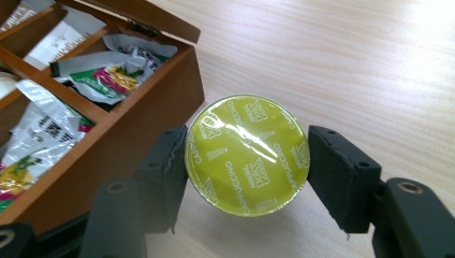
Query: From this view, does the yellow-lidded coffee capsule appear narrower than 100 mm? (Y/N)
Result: Y
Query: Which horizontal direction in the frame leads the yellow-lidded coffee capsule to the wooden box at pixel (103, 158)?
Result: left
